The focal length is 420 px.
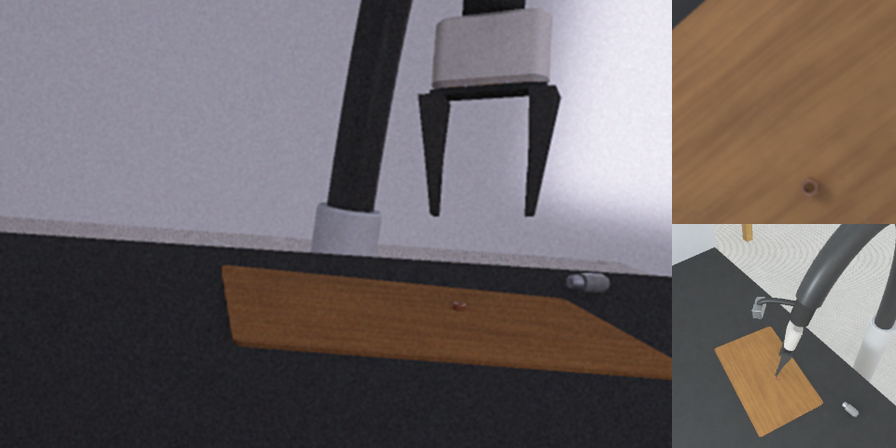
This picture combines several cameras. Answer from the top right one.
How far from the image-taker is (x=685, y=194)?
26.3 cm

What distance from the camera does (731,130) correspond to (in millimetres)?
255

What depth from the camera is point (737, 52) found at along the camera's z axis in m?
0.253

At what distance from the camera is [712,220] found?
259 millimetres

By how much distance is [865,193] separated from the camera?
0.784 feet

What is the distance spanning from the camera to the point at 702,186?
0.853 feet
